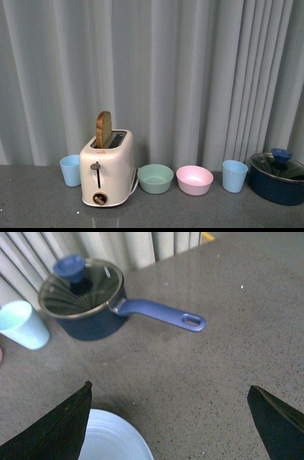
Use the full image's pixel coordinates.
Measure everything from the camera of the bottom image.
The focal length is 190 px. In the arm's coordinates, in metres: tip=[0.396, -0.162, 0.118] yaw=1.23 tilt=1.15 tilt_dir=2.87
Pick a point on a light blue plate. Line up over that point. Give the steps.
Light blue plate: at (111, 441)
Where the gripper would land: (178, 449)
Offset right in the image ≈ -0.098 m
Offset up in the image ≈ 0.010 m
Image right, in the arm's axes = (cos(yaw), sin(yaw)) = (cos(1.23), sin(1.23)) = (0.334, 0.942)
Image up, in the arm's axes = (-sin(yaw), cos(yaw)) = (-0.942, 0.334)
Move = offset right × image right + offset up × image up = -0.098 × (0.334, 0.942) + 0.010 × (-0.942, 0.334) = (-0.042, -0.089) m
New position = tip + move = (0.396, -0.162) + (-0.042, -0.089) = (0.354, -0.251) m
Distance to move = √((-0.042)² + (-0.089)²) = 0.098 m
Lined up before moving (within 0.02 m)? 0.098 ≥ 0.02, so no
